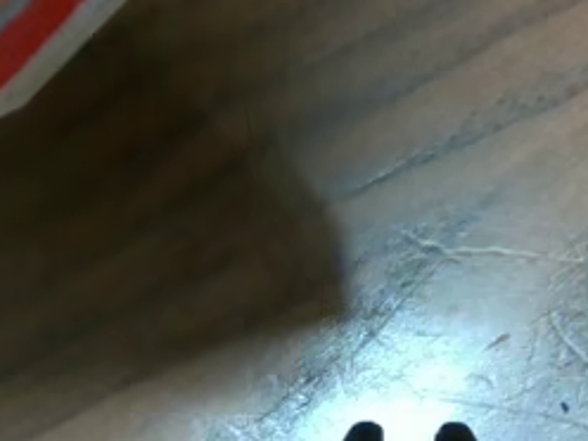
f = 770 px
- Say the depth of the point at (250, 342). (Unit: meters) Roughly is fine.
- 0.12 m.
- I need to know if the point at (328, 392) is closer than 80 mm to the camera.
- Nope.
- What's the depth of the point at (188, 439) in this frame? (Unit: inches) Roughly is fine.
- 5 in.
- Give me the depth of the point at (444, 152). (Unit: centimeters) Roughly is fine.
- 11 cm.
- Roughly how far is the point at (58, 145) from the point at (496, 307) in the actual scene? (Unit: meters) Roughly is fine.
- 0.07 m.
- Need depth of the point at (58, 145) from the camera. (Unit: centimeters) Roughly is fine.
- 11 cm.
